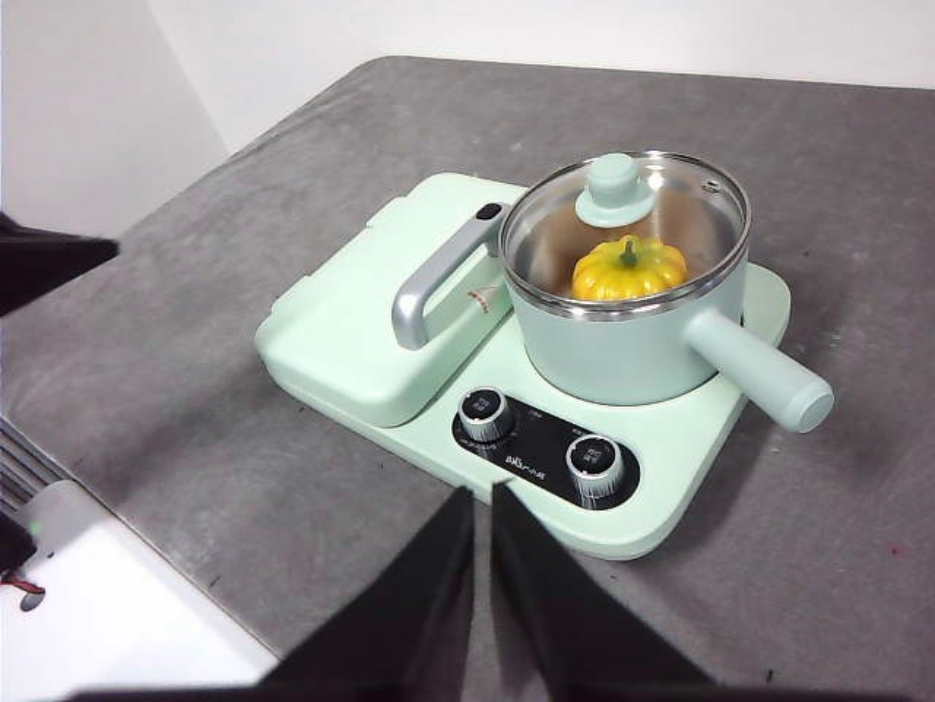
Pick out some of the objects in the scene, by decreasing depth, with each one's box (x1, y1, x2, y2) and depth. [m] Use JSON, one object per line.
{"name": "yellow pumpkin", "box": [571, 234, 688, 301], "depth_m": 0.446}
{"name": "glass pot lid", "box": [500, 151, 749, 319], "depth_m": 0.435}

